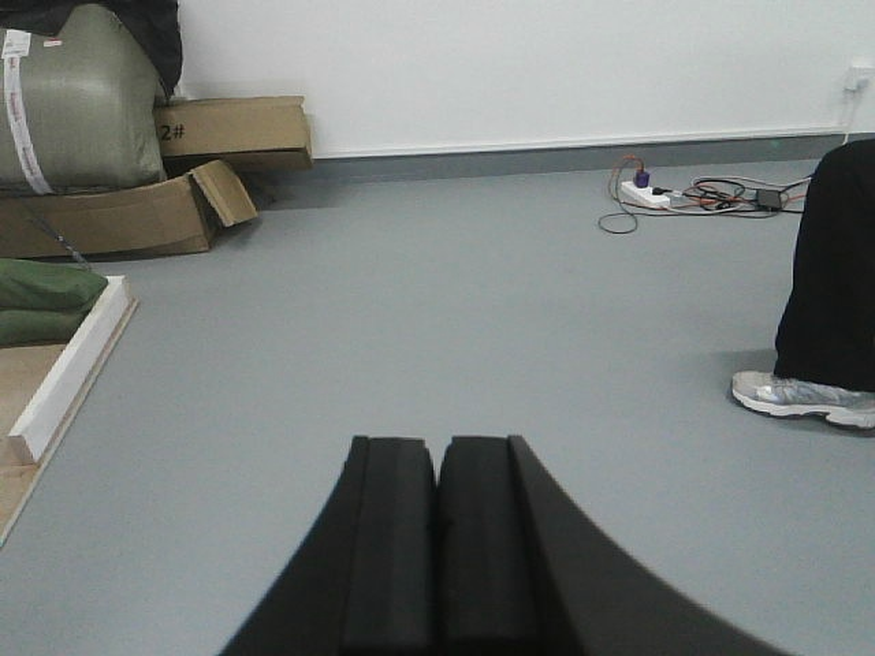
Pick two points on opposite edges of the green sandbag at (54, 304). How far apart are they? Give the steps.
Real span ≈ 19.7 cm
Edges: (54, 264), (54, 340)
Span in the image = 340 − 264 = 76 px
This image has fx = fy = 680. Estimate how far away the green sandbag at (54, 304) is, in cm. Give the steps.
Distance from the camera = focal length × real span ÷ span in the image = 680 × 19.7 ÷ 76 = 176.3 cm
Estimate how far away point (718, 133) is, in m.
2.738
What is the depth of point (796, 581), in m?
1.133
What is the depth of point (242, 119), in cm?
231.1
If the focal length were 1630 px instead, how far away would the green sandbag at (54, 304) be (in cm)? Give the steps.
Distance from the camera = focal length × real span ÷ span in the image = 1630 × 19.7 ÷ 76 = 422.5 cm
